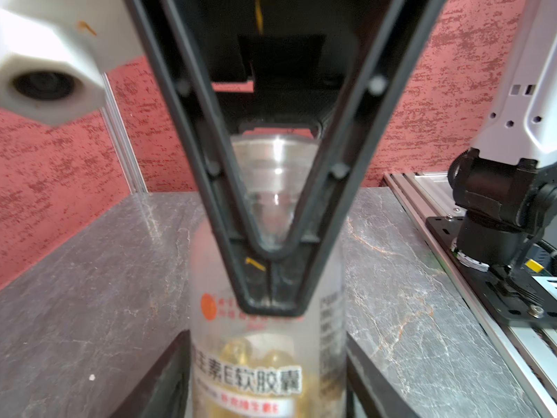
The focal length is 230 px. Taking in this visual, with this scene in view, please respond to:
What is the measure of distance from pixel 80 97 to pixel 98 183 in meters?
0.641

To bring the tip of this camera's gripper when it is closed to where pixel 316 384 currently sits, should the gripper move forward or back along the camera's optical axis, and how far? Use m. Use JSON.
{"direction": "back", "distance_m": 0.035}

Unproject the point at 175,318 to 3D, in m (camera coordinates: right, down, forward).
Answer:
(-0.138, 0.137, 0.306)

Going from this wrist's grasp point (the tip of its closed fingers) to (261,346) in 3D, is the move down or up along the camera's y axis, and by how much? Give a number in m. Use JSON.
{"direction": "up", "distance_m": 0.020}

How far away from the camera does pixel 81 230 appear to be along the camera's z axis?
0.514 meters

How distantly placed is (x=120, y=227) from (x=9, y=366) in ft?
0.945

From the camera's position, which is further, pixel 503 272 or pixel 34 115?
pixel 503 272

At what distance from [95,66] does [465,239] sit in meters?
0.416

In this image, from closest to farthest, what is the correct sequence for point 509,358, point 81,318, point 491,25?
point 509,358, point 81,318, point 491,25

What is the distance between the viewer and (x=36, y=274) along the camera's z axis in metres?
0.395

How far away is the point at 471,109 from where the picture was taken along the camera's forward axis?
0.555m

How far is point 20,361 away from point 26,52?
379 mm

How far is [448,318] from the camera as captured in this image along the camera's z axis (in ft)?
0.947

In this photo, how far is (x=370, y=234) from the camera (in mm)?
434

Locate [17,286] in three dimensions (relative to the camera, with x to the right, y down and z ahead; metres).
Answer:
(-0.448, 0.124, 0.372)

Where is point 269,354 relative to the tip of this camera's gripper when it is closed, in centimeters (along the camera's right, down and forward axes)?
(0.5, -1.8, -3.8)

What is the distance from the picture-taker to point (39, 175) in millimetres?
450

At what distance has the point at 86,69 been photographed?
0.082m

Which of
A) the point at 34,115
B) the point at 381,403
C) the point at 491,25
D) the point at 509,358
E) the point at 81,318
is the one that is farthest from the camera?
the point at 491,25

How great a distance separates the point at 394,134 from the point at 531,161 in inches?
14.81

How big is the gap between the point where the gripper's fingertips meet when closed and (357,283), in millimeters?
278

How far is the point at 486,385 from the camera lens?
0.233 meters

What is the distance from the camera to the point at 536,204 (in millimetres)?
248

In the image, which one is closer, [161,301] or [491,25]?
[161,301]

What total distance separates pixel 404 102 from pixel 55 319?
752 mm

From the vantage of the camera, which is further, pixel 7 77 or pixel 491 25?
pixel 491 25

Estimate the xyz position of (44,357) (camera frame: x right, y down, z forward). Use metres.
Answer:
(-0.288, 0.171, 0.268)
